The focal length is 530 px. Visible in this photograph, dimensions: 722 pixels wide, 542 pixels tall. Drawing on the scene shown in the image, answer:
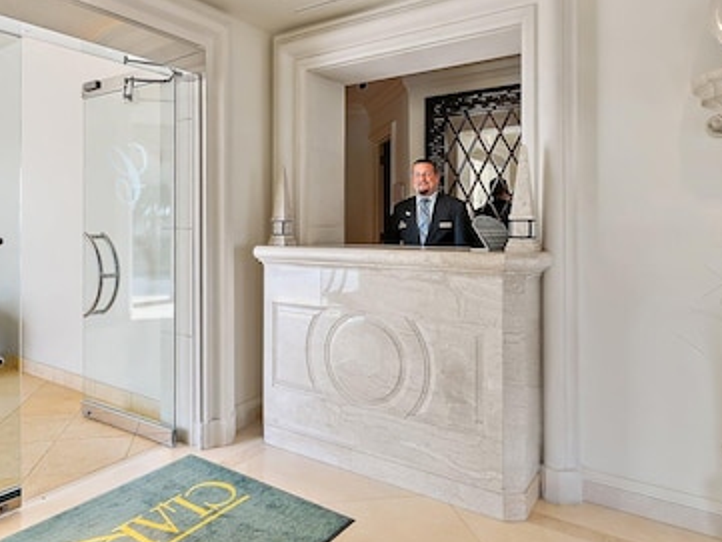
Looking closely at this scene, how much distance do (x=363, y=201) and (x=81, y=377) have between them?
12.1ft

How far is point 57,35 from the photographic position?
90.4 inches

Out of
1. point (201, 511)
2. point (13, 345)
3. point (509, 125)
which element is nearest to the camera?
point (201, 511)

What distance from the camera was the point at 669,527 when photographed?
2543mm

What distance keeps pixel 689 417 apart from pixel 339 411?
1.58m

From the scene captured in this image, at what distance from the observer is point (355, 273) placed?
2.80 meters

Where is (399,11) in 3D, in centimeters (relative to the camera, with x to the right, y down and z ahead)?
(20, -148, 292)

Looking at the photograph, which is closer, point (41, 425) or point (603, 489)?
point (603, 489)

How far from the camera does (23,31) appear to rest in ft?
7.24

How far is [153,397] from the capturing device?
3.34 metres

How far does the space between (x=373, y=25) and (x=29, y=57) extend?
2817 millimetres

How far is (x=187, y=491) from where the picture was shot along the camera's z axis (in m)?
2.59

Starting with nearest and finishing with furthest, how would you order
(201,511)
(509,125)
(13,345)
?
1. (201,511)
2. (13,345)
3. (509,125)

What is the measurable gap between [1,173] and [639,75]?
3.43 meters

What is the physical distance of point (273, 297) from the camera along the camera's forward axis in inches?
122

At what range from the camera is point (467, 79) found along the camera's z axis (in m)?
4.74

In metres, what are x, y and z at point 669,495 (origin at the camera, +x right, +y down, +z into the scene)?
(1.31, 0.96, 2.56)

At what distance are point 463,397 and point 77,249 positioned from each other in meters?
3.01

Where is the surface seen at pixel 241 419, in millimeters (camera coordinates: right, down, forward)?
(-786, 926, 3379)

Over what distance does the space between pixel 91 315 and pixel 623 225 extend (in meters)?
3.31

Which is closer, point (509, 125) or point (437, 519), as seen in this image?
point (437, 519)

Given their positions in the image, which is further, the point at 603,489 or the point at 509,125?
the point at 509,125

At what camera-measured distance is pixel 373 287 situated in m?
2.76
